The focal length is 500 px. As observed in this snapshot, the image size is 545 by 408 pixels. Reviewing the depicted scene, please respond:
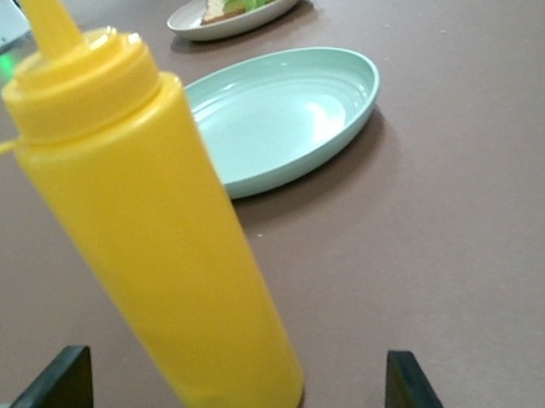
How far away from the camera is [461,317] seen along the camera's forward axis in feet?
0.679

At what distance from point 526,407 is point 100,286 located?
227 mm

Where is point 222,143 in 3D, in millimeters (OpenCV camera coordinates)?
(-38, -47, 382)

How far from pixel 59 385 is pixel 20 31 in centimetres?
112.4

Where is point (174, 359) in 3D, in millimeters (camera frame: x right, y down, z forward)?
(-31, 49, 161)

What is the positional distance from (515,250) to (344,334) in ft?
0.283

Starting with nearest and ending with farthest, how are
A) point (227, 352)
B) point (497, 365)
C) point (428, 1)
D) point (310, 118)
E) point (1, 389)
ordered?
1. point (227, 352)
2. point (497, 365)
3. point (1, 389)
4. point (310, 118)
5. point (428, 1)

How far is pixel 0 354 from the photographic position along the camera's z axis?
0.278 meters

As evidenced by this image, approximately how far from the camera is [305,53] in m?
0.428

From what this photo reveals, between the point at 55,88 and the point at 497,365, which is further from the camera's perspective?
the point at 497,365

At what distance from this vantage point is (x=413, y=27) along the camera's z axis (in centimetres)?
46.7

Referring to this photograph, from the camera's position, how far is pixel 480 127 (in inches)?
12.08

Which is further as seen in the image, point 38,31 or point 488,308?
point 488,308

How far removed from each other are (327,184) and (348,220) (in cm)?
3.9

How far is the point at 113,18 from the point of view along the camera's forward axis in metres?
0.942

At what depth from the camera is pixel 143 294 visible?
142 mm

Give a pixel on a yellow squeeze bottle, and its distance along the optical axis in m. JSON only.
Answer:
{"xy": [151, 241], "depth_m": 0.131}

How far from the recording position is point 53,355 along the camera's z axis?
0.265 meters
